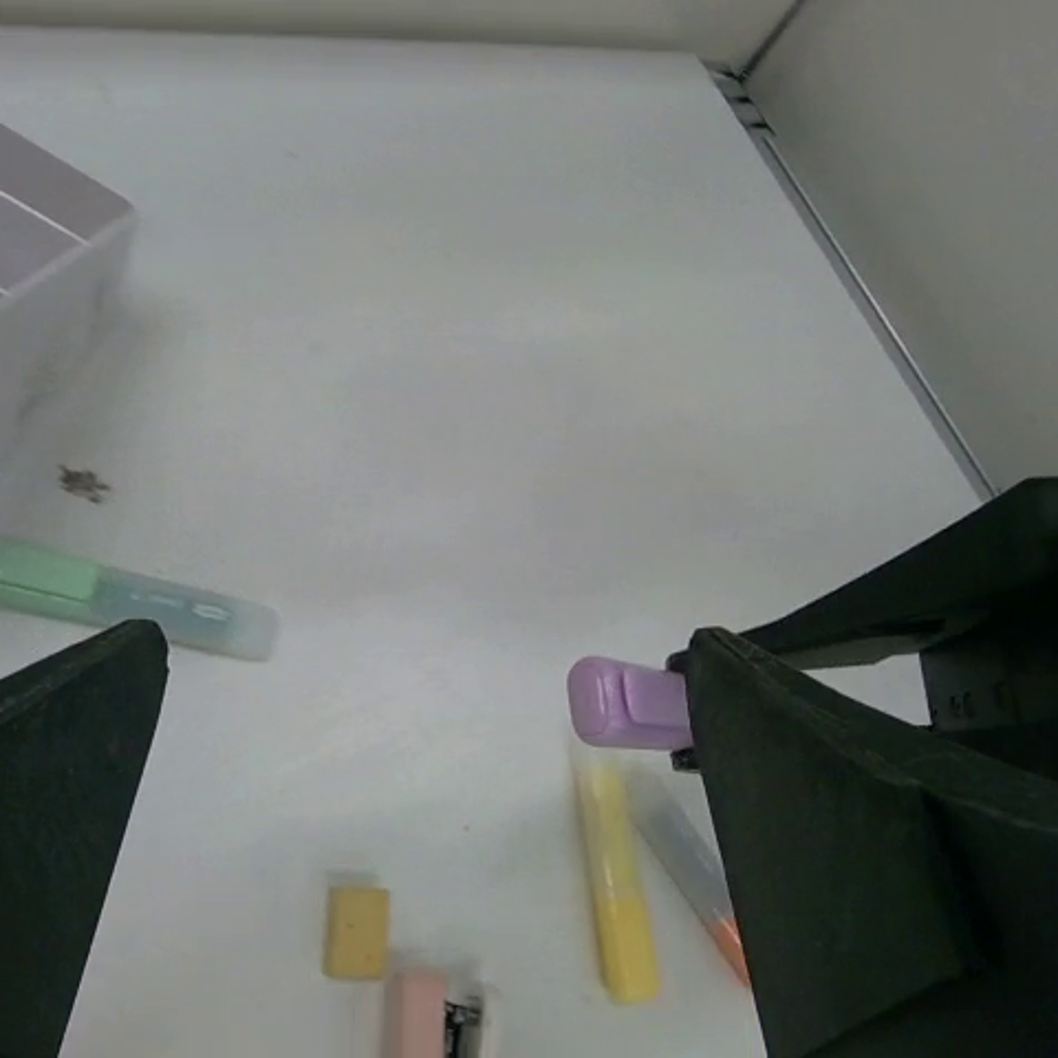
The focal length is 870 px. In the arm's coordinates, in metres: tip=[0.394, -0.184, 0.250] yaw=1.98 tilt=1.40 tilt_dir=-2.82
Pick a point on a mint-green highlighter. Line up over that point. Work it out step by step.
Mint-green highlighter: at (12, 574)
Where the gripper would land: (183, 841)
Error right in the image ~ -0.082 m
Error up in the image ~ 0.091 m
Image right, in the arm's axes = (cos(yaw), sin(yaw)) = (cos(1.98), sin(1.98)) = (-0.398, 0.917)
Image up, in the arm's axes = (-sin(yaw), cos(yaw)) = (-0.917, -0.398)
Move = error right * image right + error up * image up = -0.082 * (-0.398, 0.917) + 0.091 * (-0.917, -0.398) = (-0.051, -0.111) m
Target = tip + move = (0.394, -0.184) + (-0.051, -0.111) = (0.343, -0.295) m
Distance to move = sqrt((-0.051)**2 + (-0.111)**2) = 0.122 m
Lined up before the move (within 0.02 m)? 0.122 >= 0.02, so no
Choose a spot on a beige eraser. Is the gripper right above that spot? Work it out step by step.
Beige eraser: at (355, 946)
Where the gripper would land: (183, 841)
Error right in the image ~ 0.069 m
Error up in the image ~ -0.035 m
Image right, in the arm's axes = (cos(yaw), sin(yaw)) = (cos(1.98), sin(1.98)) = (-0.398, 0.917)
Image up, in the arm's axes = (-sin(yaw), cos(yaw)) = (-0.917, -0.398)
Move = error right * image right + error up * image up = 0.069 * (-0.398, 0.917) + (-0.035) * (-0.917, -0.398) = (0.005, 0.077) m
Target = tip + move = (0.394, -0.184) + (0.005, 0.077) = (0.399, -0.107) m
Distance to move = sqrt(0.005**2 + 0.077**2) = 0.077 m
Lined up (within 0.02 m)? 0.077 >= 0.02, so no
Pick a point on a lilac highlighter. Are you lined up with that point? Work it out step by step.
Lilac highlighter: at (624, 706)
Where the gripper would land: (183, 841)
Error right in the image ~ 0.080 m
Error up in the image ~ 0.014 m
Image right, in the arm's axes = (cos(yaw), sin(yaw)) = (cos(1.98), sin(1.98)) = (-0.398, 0.917)
Image up, in the arm's axes = (-sin(yaw), cos(yaw)) = (-0.917, -0.398)
Move = error right * image right + error up * image up = 0.080 * (-0.398, 0.917) + 0.014 * (-0.917, -0.398) = (-0.045, 0.068) m
Target = tip + move = (0.394, -0.184) + (-0.045, 0.068) = (0.349, -0.116) m
Distance to move = sqrt((-0.045)**2 + 0.068**2) = 0.082 m
Lined up (within 0.02 m)? 0.082 >= 0.02, so no
